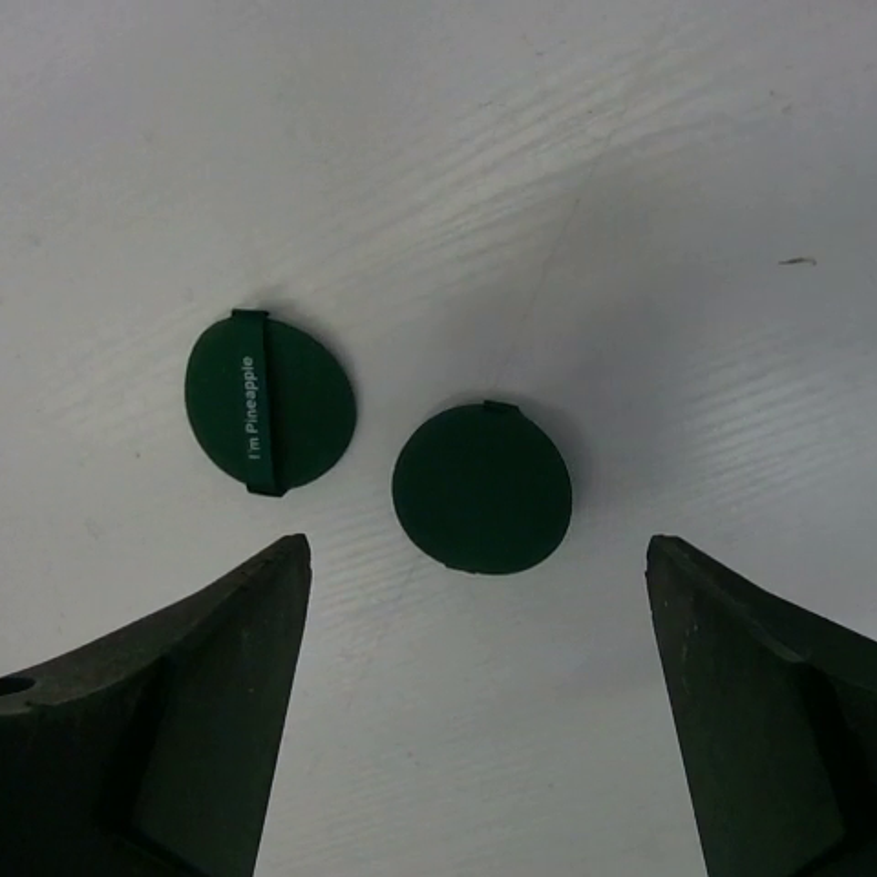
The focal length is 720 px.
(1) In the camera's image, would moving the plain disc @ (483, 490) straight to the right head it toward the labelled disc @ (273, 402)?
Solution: no
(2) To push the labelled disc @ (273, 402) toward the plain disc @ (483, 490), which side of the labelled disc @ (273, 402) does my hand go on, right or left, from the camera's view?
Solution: left
